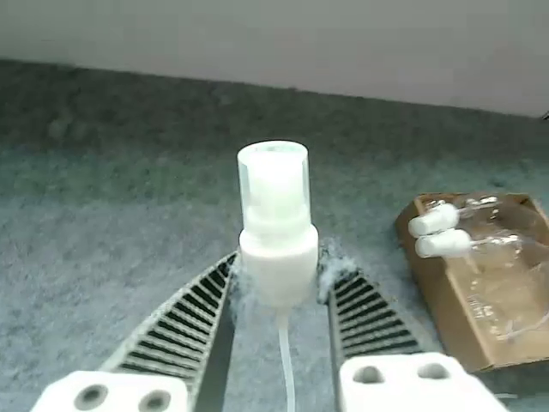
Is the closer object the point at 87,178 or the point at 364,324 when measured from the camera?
the point at 364,324

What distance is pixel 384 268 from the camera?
1.185ft

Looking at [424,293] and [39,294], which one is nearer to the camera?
[39,294]

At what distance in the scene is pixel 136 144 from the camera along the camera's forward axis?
14.39 inches

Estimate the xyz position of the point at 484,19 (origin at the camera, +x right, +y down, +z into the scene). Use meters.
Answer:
(0.231, -0.206, 0.428)

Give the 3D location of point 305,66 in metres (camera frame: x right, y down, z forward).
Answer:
(0.036, -0.161, 0.447)

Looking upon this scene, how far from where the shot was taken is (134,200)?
1.090 ft

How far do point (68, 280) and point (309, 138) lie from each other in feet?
0.896

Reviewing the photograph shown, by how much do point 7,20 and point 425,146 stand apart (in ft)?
1.501

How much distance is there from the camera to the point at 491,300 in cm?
36.9

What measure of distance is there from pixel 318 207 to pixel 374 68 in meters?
0.200

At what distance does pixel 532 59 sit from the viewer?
485mm

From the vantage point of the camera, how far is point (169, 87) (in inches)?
16.44

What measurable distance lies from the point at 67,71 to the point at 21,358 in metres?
0.279

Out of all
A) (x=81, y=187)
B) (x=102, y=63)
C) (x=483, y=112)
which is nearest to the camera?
(x=81, y=187)

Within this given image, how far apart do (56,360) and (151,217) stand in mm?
123

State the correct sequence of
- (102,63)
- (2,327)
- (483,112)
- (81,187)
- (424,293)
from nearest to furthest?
(2,327), (81,187), (424,293), (102,63), (483,112)

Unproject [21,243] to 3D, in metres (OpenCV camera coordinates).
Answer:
(-0.188, 0.028, 0.288)

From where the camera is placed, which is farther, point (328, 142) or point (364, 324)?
point (328, 142)

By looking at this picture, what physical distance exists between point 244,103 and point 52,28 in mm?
196

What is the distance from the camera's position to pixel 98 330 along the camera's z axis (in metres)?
0.268

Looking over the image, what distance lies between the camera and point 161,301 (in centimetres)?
29.0

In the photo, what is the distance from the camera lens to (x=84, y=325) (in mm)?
268
